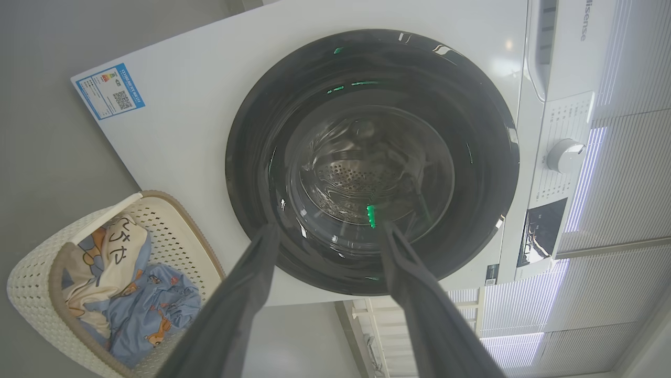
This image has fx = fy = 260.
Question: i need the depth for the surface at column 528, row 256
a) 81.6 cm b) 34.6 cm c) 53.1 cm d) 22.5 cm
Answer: c

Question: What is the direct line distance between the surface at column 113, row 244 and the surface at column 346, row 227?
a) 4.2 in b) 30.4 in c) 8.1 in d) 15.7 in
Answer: d

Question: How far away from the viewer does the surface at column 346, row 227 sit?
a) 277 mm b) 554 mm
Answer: b

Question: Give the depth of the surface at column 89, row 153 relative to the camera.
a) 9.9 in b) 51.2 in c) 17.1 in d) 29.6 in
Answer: c

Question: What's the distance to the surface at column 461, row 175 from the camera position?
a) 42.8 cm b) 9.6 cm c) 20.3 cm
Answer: a

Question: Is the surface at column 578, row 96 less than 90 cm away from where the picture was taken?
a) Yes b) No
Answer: a

